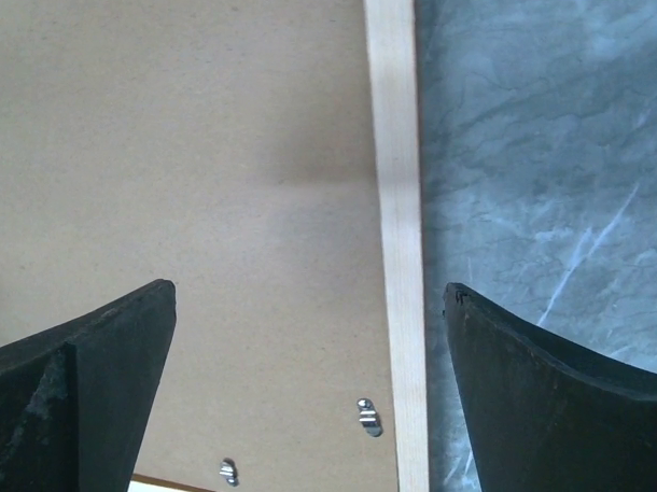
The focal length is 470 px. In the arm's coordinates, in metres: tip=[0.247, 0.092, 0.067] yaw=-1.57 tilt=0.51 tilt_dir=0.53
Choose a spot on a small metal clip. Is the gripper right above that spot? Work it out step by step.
Small metal clip: pixel (229, 471)
Where the gripper would land: (349, 219)
Gap right in the picture ~ -0.075 m
Gap up in the picture ~ -0.184 m
Picture right, in the arm's axes = (cos(yaw), sin(yaw)) = (cos(-1.57), sin(-1.57)) = (0.001, -1.000)
Picture up, in the arm's axes = (-sin(yaw), cos(yaw)) = (1.000, 0.001)
Move = gap right * picture right + gap up * picture up = -0.075 * (0.001, -1.000) + (-0.184) * (1.000, 0.001) = (-0.184, 0.075) m
Target = tip + move = (0.247, 0.092) + (-0.184, 0.075) = (0.063, 0.167) m
Length of the move = sqrt((-0.184)**2 + 0.075**2) = 0.199 m
Lined up (within 0.02 m)? 0.199 >= 0.02, so no
